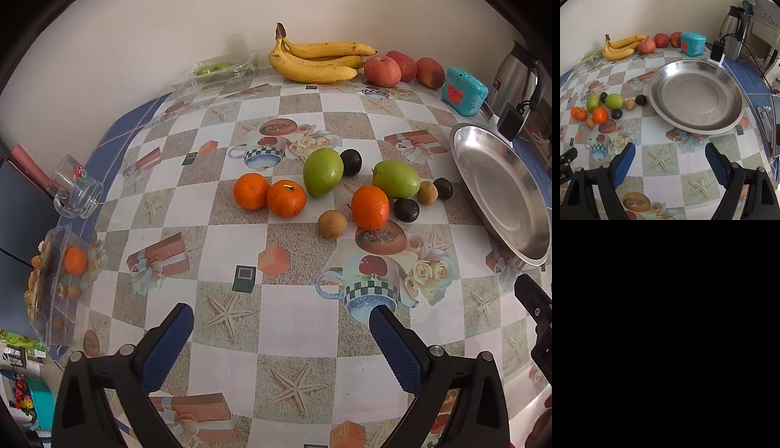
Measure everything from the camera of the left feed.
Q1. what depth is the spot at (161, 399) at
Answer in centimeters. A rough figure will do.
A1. Around 15 cm

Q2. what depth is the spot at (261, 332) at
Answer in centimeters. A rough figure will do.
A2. Around 17 cm

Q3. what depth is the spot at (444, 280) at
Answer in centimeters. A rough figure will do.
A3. Around 16 cm

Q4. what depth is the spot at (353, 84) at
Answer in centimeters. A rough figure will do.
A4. Around 30 cm

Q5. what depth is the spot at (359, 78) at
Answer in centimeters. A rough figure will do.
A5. Around 31 cm

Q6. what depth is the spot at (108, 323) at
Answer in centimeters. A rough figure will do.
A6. Around 19 cm

